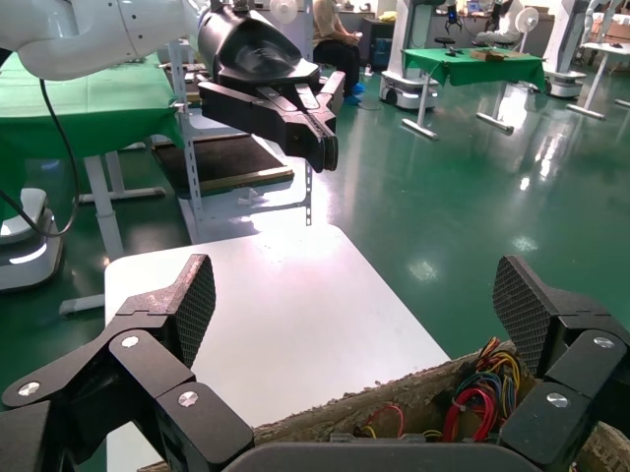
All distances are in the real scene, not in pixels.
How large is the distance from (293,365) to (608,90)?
5784 mm

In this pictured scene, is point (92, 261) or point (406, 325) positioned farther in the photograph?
point (92, 261)

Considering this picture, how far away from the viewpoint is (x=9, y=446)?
72 millimetres

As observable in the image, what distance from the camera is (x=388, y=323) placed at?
79.0 cm

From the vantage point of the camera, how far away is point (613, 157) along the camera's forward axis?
324.2 centimetres

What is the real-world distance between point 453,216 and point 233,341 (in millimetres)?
1975

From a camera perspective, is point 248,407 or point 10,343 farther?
point 10,343

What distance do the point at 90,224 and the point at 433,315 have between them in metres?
1.830

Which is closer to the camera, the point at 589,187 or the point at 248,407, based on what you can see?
the point at 248,407

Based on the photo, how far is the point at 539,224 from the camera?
7.857ft

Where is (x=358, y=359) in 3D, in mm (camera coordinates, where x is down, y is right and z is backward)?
(207, 74, -716)

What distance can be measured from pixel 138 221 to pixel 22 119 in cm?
111.5

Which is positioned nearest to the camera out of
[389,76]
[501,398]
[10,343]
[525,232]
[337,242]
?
[501,398]

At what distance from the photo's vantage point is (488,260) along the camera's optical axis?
6.952 feet

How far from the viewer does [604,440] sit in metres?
0.363

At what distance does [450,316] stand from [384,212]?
2.900 ft

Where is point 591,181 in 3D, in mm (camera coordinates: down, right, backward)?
(-373, 1890, -2875)

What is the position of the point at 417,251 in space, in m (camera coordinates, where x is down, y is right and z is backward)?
(0.079, 0.529, -2.193)

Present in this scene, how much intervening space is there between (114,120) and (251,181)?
1.941ft

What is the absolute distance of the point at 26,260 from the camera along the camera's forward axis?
1.783 metres

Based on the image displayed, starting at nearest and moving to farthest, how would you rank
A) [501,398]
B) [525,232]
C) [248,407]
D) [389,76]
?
[501,398], [248,407], [525,232], [389,76]

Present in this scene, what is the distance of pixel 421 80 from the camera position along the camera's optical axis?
4080 mm

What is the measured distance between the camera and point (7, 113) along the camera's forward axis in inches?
50.70
